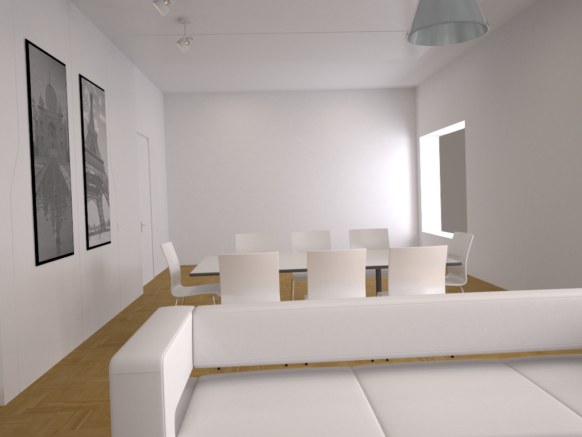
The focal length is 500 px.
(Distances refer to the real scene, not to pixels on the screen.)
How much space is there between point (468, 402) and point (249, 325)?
3.21ft

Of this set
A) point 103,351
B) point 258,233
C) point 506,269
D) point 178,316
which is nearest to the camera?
point 178,316

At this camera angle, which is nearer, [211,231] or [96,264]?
[96,264]

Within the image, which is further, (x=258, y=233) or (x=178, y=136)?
(x=178, y=136)

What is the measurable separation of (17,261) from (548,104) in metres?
5.46

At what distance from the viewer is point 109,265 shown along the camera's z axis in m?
5.86

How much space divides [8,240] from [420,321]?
2.89m

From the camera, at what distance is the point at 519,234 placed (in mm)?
6360

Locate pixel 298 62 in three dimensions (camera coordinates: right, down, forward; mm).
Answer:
(115, -2349, 8136)

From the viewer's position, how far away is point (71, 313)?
4675 millimetres

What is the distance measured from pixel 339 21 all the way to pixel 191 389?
183 inches

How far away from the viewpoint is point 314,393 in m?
2.15

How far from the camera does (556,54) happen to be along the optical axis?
545 cm

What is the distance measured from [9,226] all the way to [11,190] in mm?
257

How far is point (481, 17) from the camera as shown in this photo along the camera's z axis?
8.85 feet

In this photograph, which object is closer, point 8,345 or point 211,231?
point 8,345

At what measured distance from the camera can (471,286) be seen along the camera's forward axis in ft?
23.2

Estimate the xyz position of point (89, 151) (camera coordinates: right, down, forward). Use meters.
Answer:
(-2.10, -0.59, 5.25)

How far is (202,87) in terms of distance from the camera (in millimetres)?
9752

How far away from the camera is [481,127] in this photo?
7.36 meters

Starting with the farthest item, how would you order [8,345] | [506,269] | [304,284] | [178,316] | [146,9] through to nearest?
[304,284]
[506,269]
[146,9]
[8,345]
[178,316]

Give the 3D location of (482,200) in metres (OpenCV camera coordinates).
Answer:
(2.82, -0.12, 7.40)

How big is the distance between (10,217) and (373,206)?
783 cm
